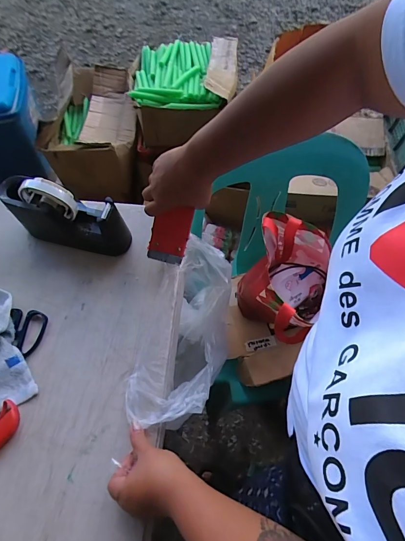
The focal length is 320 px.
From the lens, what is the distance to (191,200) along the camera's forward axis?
447mm

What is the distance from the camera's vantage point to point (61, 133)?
1.274 m

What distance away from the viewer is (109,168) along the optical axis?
1.134 meters

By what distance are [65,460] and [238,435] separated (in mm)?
805

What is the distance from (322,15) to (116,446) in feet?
8.705

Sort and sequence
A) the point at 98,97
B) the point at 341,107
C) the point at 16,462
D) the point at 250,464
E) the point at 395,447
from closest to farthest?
1. the point at 395,447
2. the point at 341,107
3. the point at 16,462
4. the point at 250,464
5. the point at 98,97

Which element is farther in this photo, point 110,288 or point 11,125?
point 11,125

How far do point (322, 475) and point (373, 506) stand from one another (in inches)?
1.31

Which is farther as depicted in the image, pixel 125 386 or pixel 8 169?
pixel 8 169

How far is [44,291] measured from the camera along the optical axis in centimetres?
53.6

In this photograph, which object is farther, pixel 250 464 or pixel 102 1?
pixel 102 1

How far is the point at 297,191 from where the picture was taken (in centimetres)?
98.4

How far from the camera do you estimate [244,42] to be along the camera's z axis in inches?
78.71

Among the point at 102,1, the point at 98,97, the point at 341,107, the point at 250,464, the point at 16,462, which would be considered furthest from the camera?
the point at 102,1

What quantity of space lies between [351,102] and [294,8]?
2.423 meters

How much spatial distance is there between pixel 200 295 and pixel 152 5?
2.432 meters

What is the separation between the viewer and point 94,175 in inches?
44.78

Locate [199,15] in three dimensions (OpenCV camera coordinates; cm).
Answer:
(-2.2, -165.2, 208.8)

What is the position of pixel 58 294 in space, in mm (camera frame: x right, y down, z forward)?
(-240, 40, 533)

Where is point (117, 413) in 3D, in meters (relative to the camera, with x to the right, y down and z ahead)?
(-0.120, 0.203, 0.455)

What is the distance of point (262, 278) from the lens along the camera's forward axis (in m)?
0.589

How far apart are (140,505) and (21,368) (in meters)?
0.262

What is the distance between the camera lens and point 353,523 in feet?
0.490
